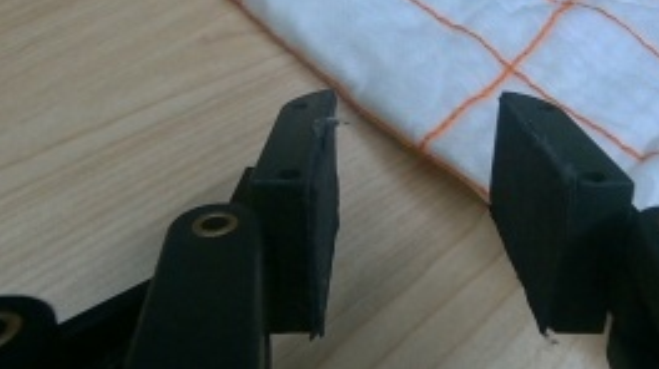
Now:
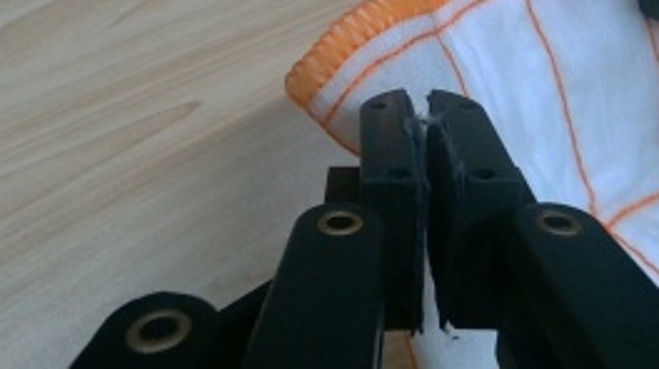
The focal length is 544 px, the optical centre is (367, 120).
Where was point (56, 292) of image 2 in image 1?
[65, 47]
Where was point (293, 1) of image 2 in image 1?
out of view
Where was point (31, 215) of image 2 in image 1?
out of view
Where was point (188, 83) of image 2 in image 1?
out of view
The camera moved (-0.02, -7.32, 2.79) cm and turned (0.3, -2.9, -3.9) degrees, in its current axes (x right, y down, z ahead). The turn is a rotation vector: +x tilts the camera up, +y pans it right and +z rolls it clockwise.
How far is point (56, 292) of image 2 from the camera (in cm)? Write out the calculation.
In image 1: (65, 47)
Lens distortion: small
With the camera's turn undone = (65, 47) rotated by (-0.3, 2.9, 3.9) degrees = (106, 33)
Shift in y = 33 - 292 = -259 px
Pixels from centre = 33 - 120 = -87 px
Depth = (focal length * move down - pixels from centre * move ahead) / shift = (544 * (-7.32) - (-87) * 2.79) / (-259) = (-3982.08 - (-242.73)) / (-259) = -3739.35 / (-259) = 14.4 cm
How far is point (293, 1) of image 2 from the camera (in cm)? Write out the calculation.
In image 1: out of view, so can't triangulate
Estimated depth ~ 21.3 cm
